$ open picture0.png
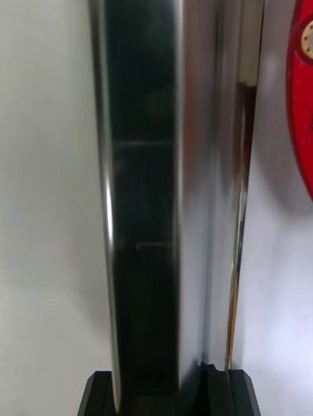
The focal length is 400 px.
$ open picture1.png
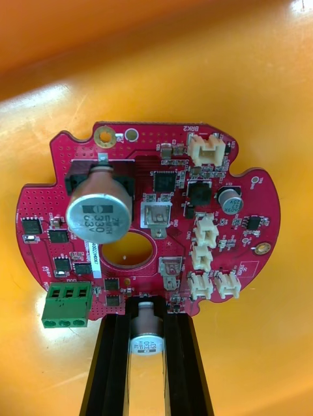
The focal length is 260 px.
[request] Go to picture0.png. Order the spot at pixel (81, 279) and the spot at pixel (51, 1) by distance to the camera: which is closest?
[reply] Of the spot at pixel (51, 1) and the spot at pixel (81, 279), the one nearer the lens is the spot at pixel (51, 1).
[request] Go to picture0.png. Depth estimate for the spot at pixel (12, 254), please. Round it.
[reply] By my estimate, the spot at pixel (12, 254) is 4 in from the camera.
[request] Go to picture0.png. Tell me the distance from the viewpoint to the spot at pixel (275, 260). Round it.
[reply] The spot at pixel (275, 260) has a depth from the camera of 4 in.
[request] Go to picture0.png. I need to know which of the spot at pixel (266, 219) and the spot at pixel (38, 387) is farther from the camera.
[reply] Of the spot at pixel (266, 219) and the spot at pixel (38, 387), the one with the larger depth is the spot at pixel (38, 387).
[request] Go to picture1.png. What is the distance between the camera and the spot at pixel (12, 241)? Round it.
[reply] The camera sees the spot at pixel (12, 241) at a depth of 4 in.
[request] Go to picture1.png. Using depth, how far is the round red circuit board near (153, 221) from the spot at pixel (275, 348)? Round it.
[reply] Straight-line distance, the round red circuit board near (153, 221) to the spot at pixel (275, 348): 5 in.
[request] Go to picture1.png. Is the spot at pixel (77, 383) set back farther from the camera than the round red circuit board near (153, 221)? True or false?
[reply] true
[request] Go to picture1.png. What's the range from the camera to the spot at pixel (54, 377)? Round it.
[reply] The depth of the spot at pixel (54, 377) is 5 in.
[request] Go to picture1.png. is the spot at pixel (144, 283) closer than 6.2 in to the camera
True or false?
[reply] true
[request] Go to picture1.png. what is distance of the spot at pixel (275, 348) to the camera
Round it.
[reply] The camera is separated from the spot at pixel (275, 348) by 6 in.
